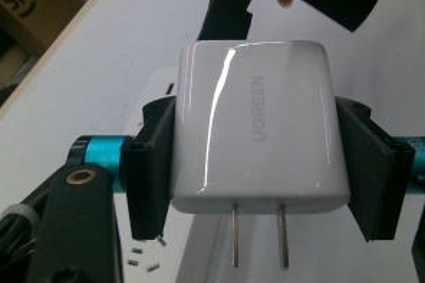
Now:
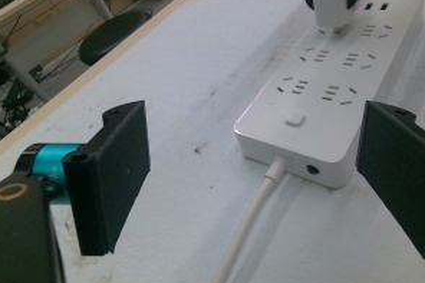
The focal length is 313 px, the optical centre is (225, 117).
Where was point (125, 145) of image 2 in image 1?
on the gripper
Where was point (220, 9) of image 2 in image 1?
[54, 100]
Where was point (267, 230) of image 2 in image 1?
out of view
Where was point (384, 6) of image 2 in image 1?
hidden
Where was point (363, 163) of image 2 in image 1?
on the gripper
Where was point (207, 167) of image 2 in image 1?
out of view
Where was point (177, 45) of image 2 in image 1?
[4, 166]
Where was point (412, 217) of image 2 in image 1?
on the gripper
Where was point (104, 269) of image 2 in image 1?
out of view
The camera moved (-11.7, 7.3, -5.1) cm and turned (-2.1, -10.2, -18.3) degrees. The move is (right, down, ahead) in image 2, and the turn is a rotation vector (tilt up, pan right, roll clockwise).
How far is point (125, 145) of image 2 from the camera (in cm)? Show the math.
Match in image 1: it moves with the camera, so can't triangulate
Estimated depth: about 8.8 cm
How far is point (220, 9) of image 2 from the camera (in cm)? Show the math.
Match in image 1: (54, 100)
Lens distortion: small
With the camera's turn undone = (54, 100) rotated by (2.1, 10.2, 18.3) degrees = (133, 49)
Shift in x = 133 - 220 = -87 px
Pixels from centre = 133 - 225 = -92 px
Depth = (focal length * move right - pixels from centre * move ahead) / shift = (313 * (-11.7) - (-92) * (-5.1)) / (-87) = (-3662.1 - 469.2) / (-87) = -4131.3 / (-87) = 47.5 cm
